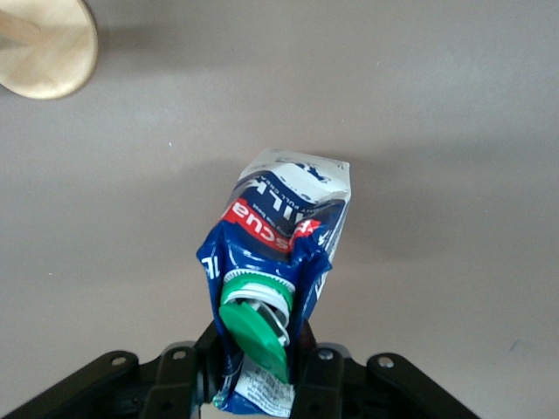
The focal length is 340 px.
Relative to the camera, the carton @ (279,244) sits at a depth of 13.4 cm.
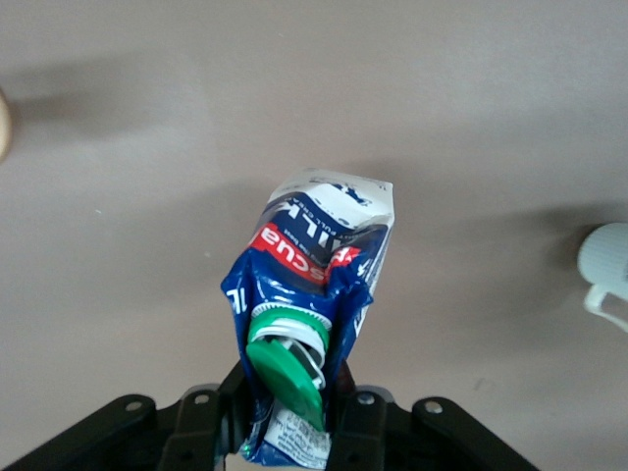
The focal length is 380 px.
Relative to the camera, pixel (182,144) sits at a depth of 40.8 cm.
